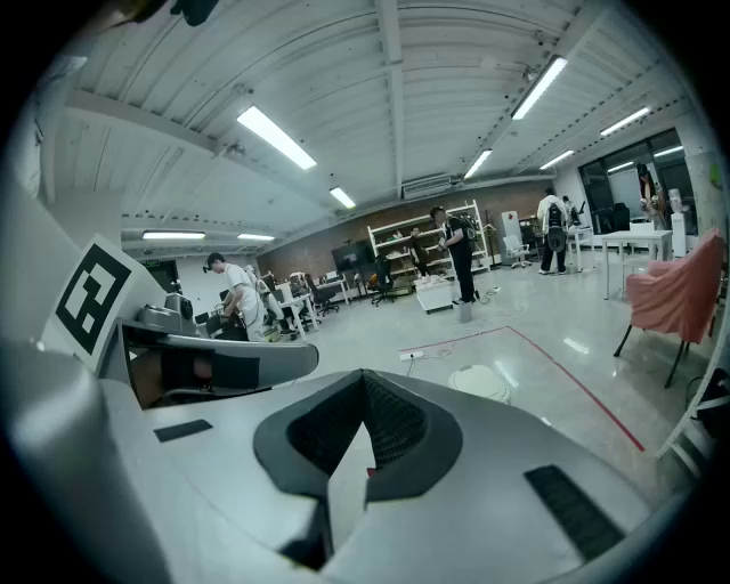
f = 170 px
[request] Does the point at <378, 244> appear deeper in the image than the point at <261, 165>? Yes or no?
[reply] yes
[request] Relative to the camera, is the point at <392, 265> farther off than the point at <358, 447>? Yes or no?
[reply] yes
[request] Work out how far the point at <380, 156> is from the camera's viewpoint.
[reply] roughly 2.58 metres
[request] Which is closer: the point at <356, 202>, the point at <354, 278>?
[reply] the point at <356, 202>
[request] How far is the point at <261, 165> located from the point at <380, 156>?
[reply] roughly 1.95 metres
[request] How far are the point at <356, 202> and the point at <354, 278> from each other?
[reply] roughly 2.12 metres
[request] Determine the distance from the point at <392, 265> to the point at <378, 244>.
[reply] roughly 0.68 metres
